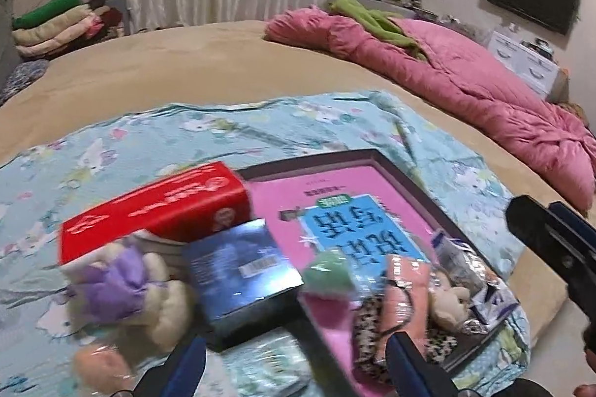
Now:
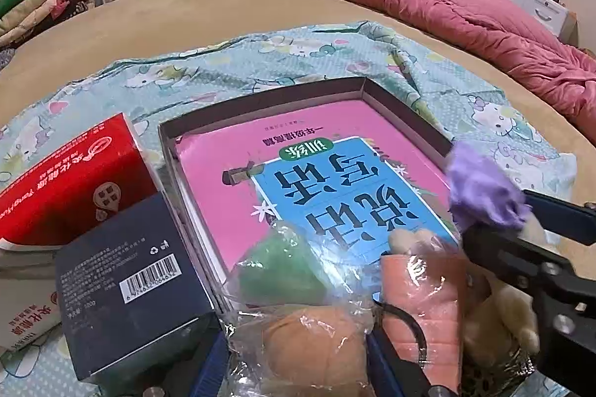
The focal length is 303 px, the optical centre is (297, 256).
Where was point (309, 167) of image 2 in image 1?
[336, 214]
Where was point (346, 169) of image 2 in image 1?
[360, 217]
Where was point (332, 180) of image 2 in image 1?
[352, 224]
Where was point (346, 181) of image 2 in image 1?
[361, 225]
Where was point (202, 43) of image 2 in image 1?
[241, 97]
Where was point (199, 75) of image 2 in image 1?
[247, 130]
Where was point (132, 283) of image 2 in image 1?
[248, 267]
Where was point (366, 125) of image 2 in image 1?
[374, 186]
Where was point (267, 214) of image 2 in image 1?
[310, 242]
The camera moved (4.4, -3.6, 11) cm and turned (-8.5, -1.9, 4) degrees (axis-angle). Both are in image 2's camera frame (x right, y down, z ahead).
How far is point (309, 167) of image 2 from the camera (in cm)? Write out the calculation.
Match in image 1: (336, 214)
Lens distortion: small
With the camera's turn undone = (336, 214) rotated by (8.5, 1.9, -4) degrees = (343, 163)
Disparity in x = 343 - 309 = 34 px
Pixels from centre = 343 - 297 = 46 px
Depth = (focal length × move right - pixels from centre × move ahead) / disparity = (303 × 4.4 - 46 × 11) / 34 = (1333.2 - 506) / 34 = 827.2 / 34 = 24.3 cm
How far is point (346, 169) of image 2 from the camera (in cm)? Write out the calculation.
Match in image 1: (360, 217)
Lens distortion: small
With the camera's turn undone = (360, 217) rotated by (8.5, 1.9, -4) degrees = (368, 165)
Disparity in x = 368 - 346 = 22 px
Pixels from centre = 368 - 297 = 71 px
Depth = (focal length × move right - pixels from centre × move ahead) / disparity = (303 × 4.4 - 71 × 11) / 22 = (1333.2 - 781) / 22 = 552.2 / 22 = 25.1 cm
